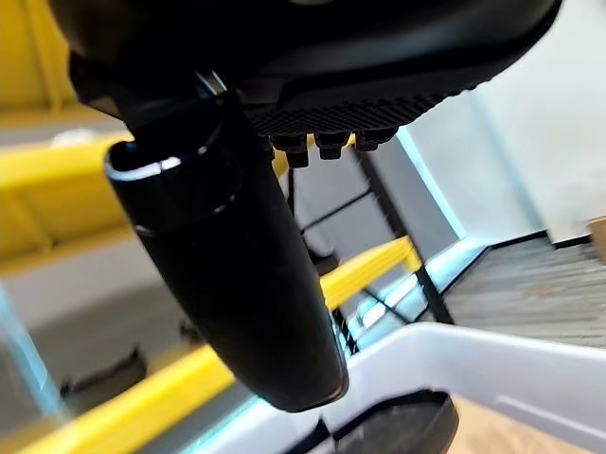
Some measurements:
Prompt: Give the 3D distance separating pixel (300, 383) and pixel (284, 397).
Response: Just about 8 mm.

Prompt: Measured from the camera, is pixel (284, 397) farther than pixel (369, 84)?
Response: yes

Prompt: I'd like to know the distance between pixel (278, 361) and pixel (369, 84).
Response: roughly 64 mm

